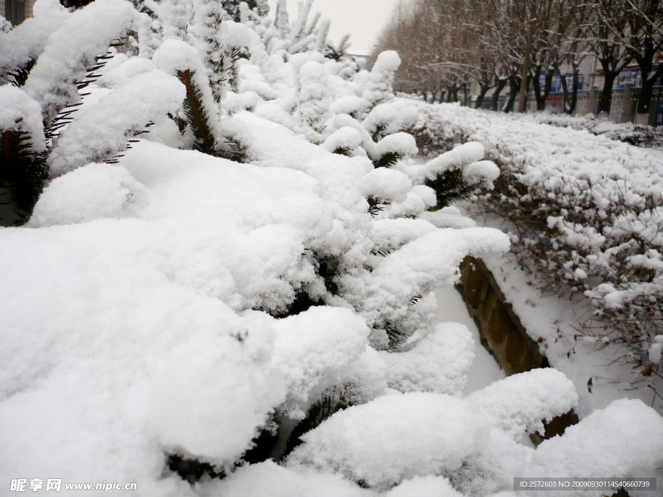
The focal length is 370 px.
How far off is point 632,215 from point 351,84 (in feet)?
9.11

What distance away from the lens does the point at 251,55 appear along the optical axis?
5.55 meters

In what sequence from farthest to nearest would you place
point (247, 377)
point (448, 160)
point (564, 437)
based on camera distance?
1. point (448, 160)
2. point (564, 437)
3. point (247, 377)

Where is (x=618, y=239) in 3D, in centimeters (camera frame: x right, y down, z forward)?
(221, -7, 283)

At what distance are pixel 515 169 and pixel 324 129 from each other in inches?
113

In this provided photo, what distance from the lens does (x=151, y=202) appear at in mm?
1050

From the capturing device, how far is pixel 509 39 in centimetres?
1474

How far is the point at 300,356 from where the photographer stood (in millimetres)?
746

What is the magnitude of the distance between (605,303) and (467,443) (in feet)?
8.21

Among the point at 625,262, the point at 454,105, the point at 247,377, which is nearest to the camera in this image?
the point at 247,377

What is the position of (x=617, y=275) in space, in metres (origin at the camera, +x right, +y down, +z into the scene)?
(2.06, 0.19, 2.66)

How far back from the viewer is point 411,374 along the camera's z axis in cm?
116

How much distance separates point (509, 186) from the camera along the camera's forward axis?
408cm

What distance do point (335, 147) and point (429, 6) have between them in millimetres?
22031

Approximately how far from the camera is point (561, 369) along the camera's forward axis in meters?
2.65

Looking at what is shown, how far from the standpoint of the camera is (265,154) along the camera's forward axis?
163 cm

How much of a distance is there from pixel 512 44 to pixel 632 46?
5.07 meters

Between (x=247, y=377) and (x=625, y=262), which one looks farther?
(x=625, y=262)

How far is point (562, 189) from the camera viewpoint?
3.54 m

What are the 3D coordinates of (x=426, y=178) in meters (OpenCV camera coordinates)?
(0.61, -0.44, 2.35)

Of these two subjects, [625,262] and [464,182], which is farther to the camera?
[625,262]

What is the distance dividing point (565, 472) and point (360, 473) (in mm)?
442

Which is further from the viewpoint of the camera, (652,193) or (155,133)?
(652,193)
